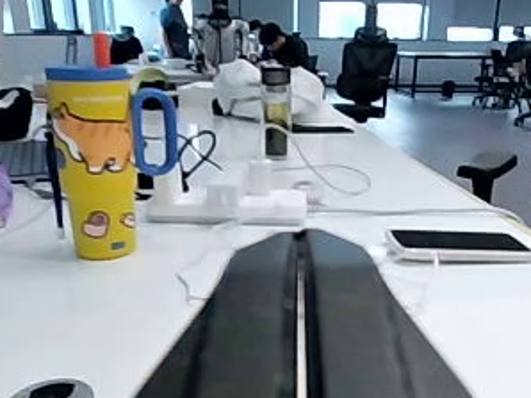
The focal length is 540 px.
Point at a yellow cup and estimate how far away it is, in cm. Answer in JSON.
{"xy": [91, 102], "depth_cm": 55.4}
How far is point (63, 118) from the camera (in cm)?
56.1
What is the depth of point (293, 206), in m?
0.740
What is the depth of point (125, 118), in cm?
58.4
